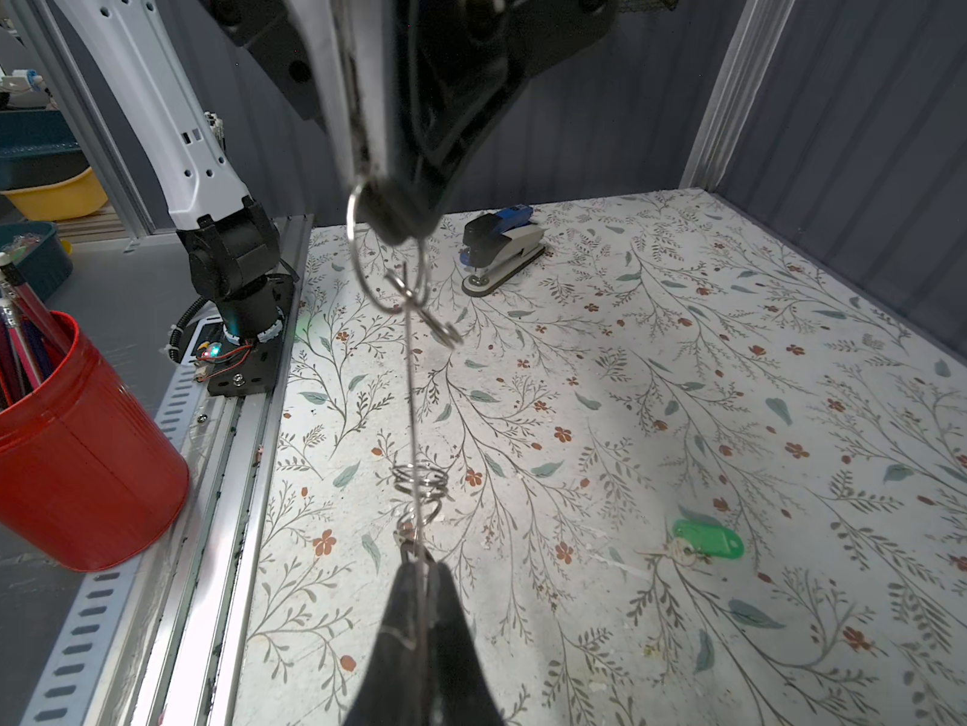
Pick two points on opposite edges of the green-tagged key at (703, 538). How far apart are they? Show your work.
True size ≈ 5.0 cm
Opposite edges: (673, 534), (742, 545)
Size in the image = √((742 − 673)² + (545 − 534)²) = 70 px
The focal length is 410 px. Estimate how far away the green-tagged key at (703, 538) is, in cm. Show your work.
Depth = focal length × true size ÷ size in the image = 410 × 5.0 ÷ 70 = 29.3 cm
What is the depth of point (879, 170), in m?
0.515
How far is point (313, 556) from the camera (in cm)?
31.6
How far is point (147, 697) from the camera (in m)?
0.259
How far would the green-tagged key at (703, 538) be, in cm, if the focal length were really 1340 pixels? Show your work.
Depth = focal length × true size ÷ size in the image = 1340 × 5.0 ÷ 70 = 95.7 cm
